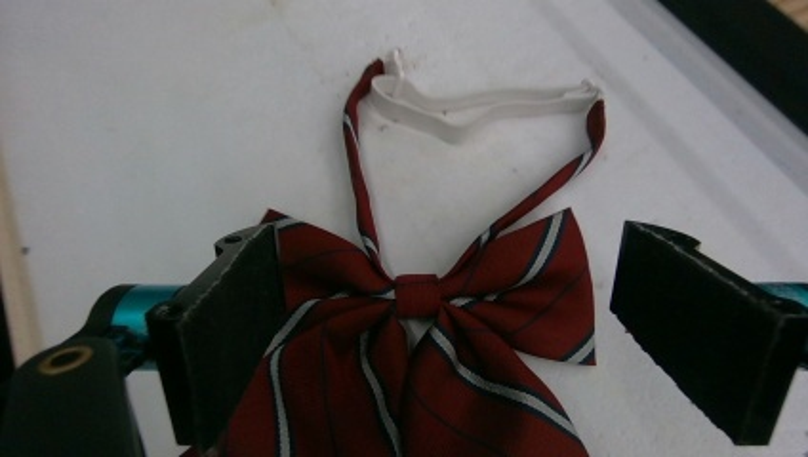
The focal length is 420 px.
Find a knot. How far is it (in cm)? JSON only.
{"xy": [420, 299], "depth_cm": 14.6}
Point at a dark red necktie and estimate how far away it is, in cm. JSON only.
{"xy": [349, 395], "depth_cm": 13.9}
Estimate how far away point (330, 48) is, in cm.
20.6
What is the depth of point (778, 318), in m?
0.061
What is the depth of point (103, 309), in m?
0.073
